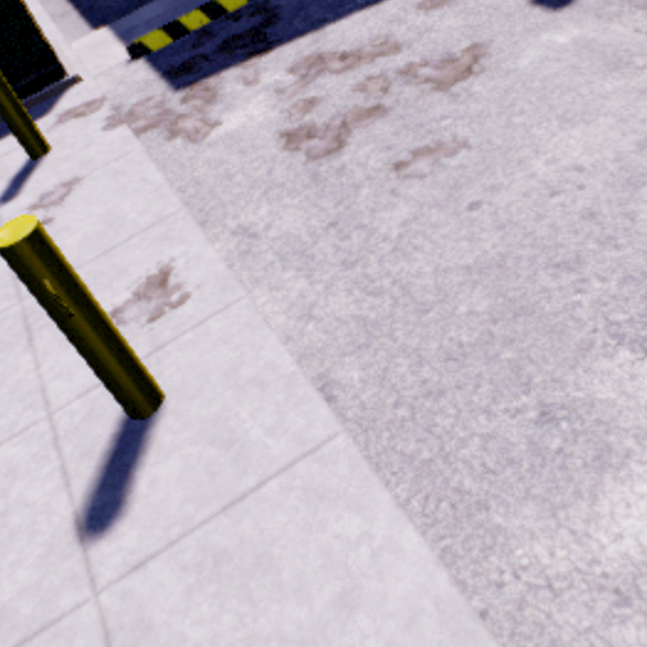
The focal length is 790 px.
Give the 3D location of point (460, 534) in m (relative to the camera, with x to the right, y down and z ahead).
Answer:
(0.56, 0.83, 3.23)

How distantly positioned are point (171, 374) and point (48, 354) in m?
0.98

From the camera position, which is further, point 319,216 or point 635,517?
point 319,216

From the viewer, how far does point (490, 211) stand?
14.9 ft

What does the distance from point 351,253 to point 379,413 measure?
1.26m

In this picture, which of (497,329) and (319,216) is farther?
(319,216)

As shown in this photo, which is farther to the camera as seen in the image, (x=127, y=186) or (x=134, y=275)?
(x=127, y=186)

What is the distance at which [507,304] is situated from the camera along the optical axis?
3.99 m

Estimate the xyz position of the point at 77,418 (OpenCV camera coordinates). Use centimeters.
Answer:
(-129, 48, 432)

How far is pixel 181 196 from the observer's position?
5916 millimetres

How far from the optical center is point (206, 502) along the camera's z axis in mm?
3615

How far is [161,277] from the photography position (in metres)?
4.98

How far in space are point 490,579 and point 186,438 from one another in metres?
1.61

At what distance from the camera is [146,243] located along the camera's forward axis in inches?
210

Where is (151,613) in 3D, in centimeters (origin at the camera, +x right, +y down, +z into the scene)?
(-68, 114, 332)

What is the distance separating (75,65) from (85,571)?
6352 millimetres

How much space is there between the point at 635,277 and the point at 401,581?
1.89m

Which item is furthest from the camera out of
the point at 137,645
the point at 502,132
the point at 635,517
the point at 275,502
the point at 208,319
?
the point at 502,132

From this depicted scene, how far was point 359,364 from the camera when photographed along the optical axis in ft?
13.4

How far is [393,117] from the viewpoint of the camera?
5.68 meters

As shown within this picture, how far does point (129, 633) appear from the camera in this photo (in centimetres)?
330

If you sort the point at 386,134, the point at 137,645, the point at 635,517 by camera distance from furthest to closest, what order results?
the point at 386,134
the point at 137,645
the point at 635,517

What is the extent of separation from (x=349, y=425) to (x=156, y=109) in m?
4.50
